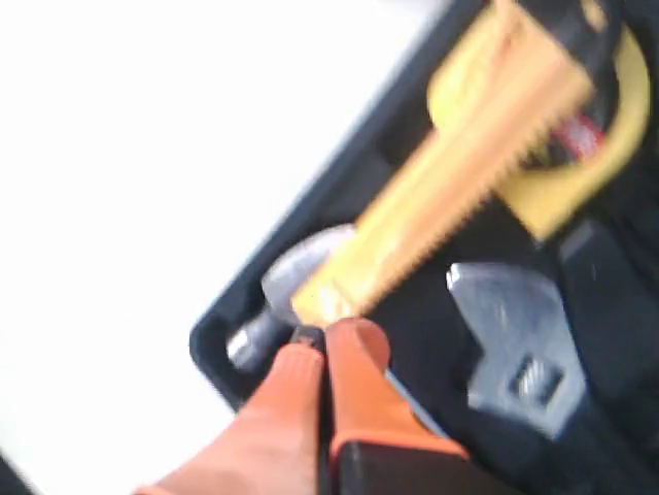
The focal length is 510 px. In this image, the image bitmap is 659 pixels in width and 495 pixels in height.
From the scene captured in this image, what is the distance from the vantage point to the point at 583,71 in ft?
0.476

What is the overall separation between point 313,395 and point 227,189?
15.0 cm

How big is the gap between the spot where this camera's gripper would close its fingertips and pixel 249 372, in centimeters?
12.3

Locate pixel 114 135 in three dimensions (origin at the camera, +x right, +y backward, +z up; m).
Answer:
(-0.098, -0.235, 0.042)

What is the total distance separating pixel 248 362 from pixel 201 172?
3.47 inches

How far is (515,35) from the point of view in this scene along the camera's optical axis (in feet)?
0.493

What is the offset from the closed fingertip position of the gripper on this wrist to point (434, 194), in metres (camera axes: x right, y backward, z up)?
(0.037, -0.052, 0.043)

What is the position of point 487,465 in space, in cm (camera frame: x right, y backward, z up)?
(6.3, -20.2, -9.4)

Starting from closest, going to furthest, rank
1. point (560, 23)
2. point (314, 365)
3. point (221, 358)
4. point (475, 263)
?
point (314, 365), point (560, 23), point (475, 263), point (221, 358)

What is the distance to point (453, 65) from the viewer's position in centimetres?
17.2

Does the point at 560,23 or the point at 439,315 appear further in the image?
the point at 439,315

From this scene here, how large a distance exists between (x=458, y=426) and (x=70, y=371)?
8.14 inches

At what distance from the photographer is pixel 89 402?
0.281 metres

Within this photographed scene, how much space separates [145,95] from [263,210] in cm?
7.4

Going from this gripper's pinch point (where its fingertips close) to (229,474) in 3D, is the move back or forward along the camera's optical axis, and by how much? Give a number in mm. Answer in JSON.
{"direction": "back", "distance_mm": 58}

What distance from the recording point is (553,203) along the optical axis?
0.569 ft

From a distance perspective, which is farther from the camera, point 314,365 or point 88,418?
point 88,418

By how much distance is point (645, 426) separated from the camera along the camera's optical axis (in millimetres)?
184

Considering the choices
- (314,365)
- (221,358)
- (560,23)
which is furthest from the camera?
(221,358)

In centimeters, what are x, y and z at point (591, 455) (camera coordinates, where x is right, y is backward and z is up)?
(9.7, -18.8, -8.3)

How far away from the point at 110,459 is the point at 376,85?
24.8 cm

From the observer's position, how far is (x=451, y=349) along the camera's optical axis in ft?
0.650

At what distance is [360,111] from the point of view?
0.200 m

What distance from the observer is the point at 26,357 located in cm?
28.5

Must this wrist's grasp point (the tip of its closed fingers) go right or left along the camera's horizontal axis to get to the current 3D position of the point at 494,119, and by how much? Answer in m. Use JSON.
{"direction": "right", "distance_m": 0.052}

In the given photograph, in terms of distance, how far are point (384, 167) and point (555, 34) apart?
0.069 m

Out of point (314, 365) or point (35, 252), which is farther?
point (35, 252)
